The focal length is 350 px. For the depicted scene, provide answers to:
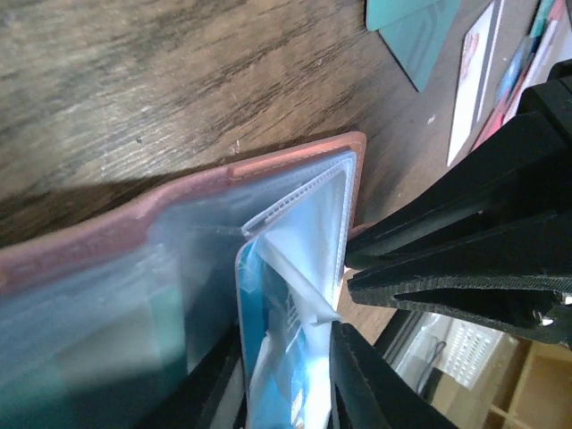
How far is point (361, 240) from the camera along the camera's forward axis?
0.132 metres

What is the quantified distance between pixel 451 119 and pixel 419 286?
12.4 cm

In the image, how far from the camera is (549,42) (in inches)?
12.75

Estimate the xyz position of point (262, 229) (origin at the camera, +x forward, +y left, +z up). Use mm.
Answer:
(84, 7, -3)

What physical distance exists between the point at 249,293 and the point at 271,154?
0.110 ft

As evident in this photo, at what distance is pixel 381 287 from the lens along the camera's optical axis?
118mm

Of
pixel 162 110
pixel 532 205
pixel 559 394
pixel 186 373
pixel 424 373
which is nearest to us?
pixel 162 110

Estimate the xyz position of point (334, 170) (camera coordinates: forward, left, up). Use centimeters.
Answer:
(10.3, -1.3, 1.4)

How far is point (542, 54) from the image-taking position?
1.078 feet

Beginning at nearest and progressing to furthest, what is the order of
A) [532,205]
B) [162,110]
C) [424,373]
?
[162,110], [532,205], [424,373]

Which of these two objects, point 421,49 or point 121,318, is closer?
point 121,318

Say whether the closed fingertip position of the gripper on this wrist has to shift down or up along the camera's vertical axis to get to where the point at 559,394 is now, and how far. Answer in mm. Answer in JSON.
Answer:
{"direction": "down", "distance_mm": 1402}

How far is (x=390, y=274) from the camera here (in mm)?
118

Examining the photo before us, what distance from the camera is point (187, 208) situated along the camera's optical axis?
0.067 metres

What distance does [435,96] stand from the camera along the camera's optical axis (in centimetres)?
16.1

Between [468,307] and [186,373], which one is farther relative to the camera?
[468,307]

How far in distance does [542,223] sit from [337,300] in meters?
0.077

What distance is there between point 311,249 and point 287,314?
0.024 meters

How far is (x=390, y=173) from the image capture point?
0.500 ft

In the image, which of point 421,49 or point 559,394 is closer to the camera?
point 421,49

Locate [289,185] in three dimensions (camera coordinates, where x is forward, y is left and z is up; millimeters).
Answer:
(90, 0, 8)

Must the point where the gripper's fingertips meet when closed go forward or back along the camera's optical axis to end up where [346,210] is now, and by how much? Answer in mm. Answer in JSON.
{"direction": "forward", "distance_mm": 23}

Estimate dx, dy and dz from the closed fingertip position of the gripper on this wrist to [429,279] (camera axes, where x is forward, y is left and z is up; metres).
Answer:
(0.014, -0.043, 0.015)

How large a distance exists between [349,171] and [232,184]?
0.154ft

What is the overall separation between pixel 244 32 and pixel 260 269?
51 mm

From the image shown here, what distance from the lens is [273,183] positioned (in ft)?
0.277

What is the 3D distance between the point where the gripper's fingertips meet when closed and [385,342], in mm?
222
